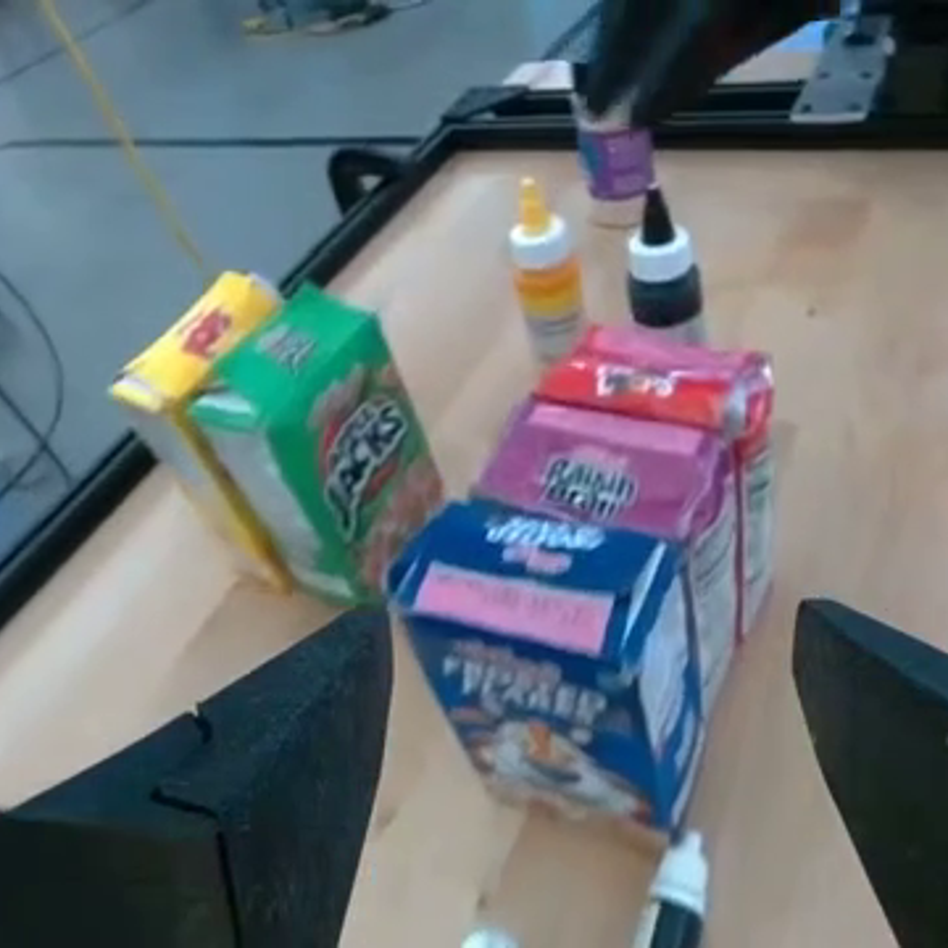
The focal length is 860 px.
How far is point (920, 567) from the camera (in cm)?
34.1
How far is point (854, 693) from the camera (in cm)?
9.1
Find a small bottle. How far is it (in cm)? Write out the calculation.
Pixel: (664, 277)
Edge pixels: (631, 269), (696, 264)
Size in pixels = sqrt((696 - 631)^2 + (269 - 264)^2) = 65 px
True size ≈ 2.9 cm
Distance from the camera = focal length * true size / size in pixels = 860 * 2.9 / 65 = 38.4 cm
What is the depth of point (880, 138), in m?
0.566
